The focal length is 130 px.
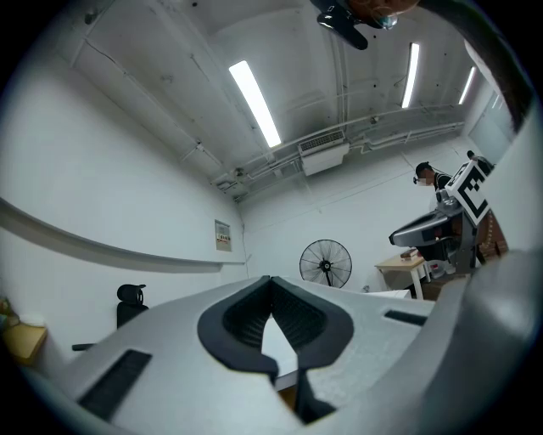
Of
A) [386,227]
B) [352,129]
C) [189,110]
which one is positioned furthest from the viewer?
[352,129]

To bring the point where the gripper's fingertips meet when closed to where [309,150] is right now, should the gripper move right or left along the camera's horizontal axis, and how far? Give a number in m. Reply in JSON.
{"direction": "right", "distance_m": 0.735}

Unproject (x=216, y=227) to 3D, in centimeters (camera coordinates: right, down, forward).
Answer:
(-96.9, 24.8, 224.3)

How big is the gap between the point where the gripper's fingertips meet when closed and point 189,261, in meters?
1.923

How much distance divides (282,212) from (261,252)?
3.348ft

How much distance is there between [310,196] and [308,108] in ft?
5.913

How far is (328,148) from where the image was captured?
7.229ft

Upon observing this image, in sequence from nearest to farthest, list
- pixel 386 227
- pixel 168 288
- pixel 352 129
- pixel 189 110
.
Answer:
pixel 168 288
pixel 189 110
pixel 386 227
pixel 352 129

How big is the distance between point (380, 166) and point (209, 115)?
3711 mm

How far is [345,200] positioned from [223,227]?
2603 mm

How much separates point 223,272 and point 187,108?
2749 mm

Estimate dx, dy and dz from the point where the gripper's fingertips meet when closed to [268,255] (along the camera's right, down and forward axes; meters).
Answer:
(-0.029, 0.846, 2.576)

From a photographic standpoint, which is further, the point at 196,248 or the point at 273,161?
the point at 273,161

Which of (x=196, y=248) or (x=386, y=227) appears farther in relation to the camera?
(x=386, y=227)

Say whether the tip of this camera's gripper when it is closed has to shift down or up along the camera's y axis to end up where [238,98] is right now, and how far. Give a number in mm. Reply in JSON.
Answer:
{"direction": "up", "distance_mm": 1723}

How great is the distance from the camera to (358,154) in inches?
105.47

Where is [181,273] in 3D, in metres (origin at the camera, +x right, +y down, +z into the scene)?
(-1.140, 0.787, 1.386)

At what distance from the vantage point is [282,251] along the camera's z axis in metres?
2.623

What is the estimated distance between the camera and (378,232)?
2047 mm

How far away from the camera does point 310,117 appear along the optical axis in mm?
2068

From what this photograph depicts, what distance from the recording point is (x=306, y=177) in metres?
2.980

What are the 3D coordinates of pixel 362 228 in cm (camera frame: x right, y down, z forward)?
(184.1, 30.1, 219.1)

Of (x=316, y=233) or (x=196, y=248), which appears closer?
(x=196, y=248)

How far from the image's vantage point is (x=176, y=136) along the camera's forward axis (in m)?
1.518

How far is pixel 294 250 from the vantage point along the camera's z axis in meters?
2.536

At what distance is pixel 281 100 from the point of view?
1.733m

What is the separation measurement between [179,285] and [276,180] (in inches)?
112.06
